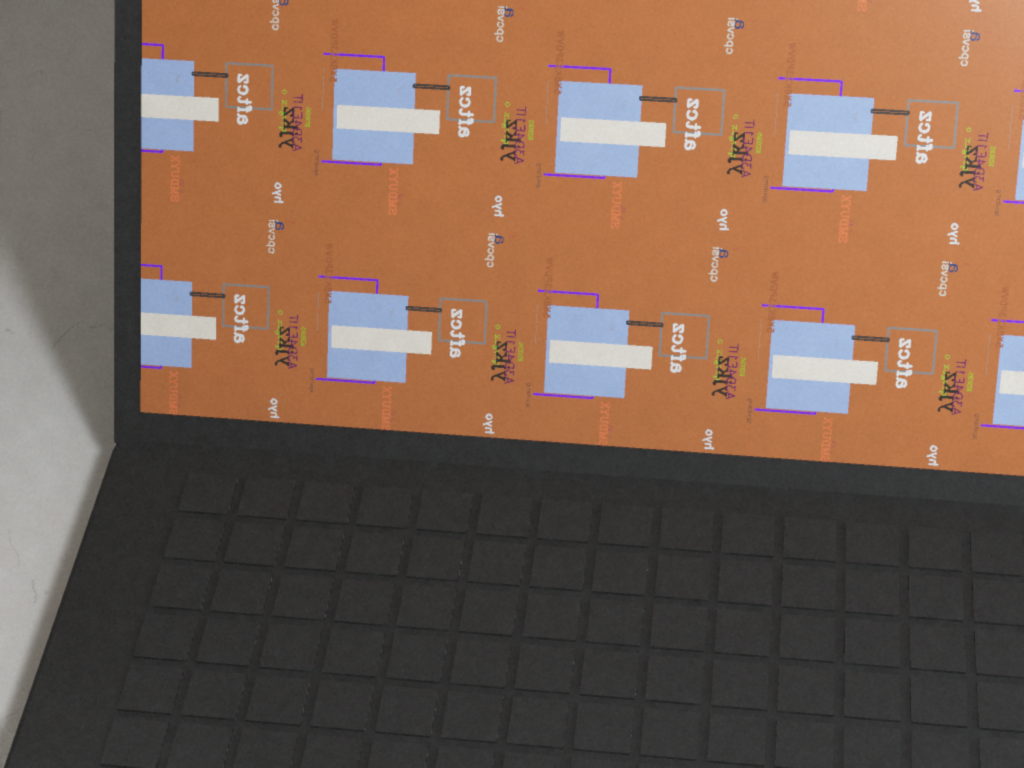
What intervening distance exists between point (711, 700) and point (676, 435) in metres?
0.094

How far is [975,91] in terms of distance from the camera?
0.616 metres

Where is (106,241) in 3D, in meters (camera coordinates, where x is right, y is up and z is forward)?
(-0.149, 0.053, 0.758)

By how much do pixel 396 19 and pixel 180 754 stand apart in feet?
0.754

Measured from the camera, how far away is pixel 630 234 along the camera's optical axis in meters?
0.638

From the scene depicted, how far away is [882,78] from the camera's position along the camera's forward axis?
619mm

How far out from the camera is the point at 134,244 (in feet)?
2.157

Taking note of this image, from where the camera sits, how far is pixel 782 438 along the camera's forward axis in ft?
2.122

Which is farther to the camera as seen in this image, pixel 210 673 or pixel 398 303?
pixel 398 303

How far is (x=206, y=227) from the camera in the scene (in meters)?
0.653

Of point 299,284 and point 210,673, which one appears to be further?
point 299,284

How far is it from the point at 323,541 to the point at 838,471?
0.535 ft

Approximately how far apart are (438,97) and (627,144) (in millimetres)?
60

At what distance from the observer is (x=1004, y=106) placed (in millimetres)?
616

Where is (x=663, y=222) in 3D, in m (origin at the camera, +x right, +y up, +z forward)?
(0.047, 0.050, 0.636)

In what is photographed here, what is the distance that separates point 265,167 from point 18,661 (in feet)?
0.558

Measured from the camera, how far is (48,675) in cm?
60.7

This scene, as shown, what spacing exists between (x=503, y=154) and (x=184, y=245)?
107 millimetres

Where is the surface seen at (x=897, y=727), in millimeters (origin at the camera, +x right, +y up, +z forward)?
(110, -98, 587)

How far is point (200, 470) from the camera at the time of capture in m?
0.662
